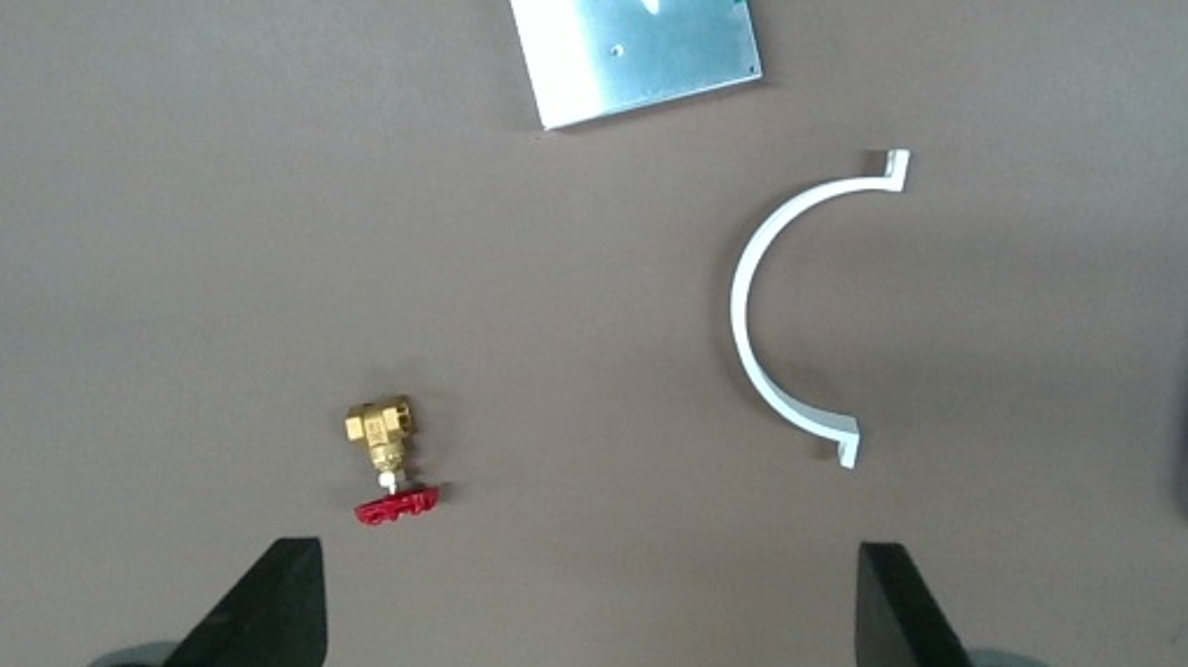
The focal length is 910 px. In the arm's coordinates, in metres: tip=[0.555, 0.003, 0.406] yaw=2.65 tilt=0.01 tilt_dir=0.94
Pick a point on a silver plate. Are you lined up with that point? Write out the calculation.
Silver plate: at (631, 17)
Spot straight below the gripper: (632, 283)
Offset right in the picture ≈ 0.003 m
Offset up in the picture ≈ 0.159 m
Picture right, in the arm's axes = (cos(yaw), sin(yaw)) = (cos(2.65), sin(2.65)) = (-0.882, 0.472)
Picture up, in the arm's axes = (-sin(yaw), cos(yaw)) = (-0.472, -0.882)
Move = offset right * picture right + offset up * picture up = 0.003 * (-0.882, 0.472) + 0.159 * (-0.472, -0.882) = (-0.078, -0.139) m
Goal = tip + move = (0.555, 0.003) + (-0.078, -0.139) = (0.477, -0.136) m
Length of the move = sqrt((-0.078)^2 + (-0.139)^2) = 0.159 m
Lined up (within 0.02 m)? 0.159 >= 0.02, so no
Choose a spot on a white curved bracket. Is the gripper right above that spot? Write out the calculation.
White curved bracket: at (818, 420)
Spot straight below the gripper: (632, 283)
Offset right in the picture ≈ 0.113 m
Offset up in the picture ≈ -0.087 m
Picture right, in the arm's axes = (cos(yaw), sin(yaw)) = (cos(2.65), sin(2.65)) = (-0.882, 0.472)
Picture up, in the arm's axes = (-sin(yaw), cos(yaw)) = (-0.472, -0.882)
Move = offset right * picture right + offset up * picture up = 0.113 * (-0.882, 0.472) + (-0.087) * (-0.472, -0.882) = (-0.059, 0.130) m
Goal = tip + move = (0.555, 0.003) + (-0.059, 0.130) = (0.496, 0.133) m
Length of the move = sqrt((-0.059)^2 + 0.130^2) = 0.143 m
Lined up (within 0.02 m)? 0.143 >= 0.02, so no
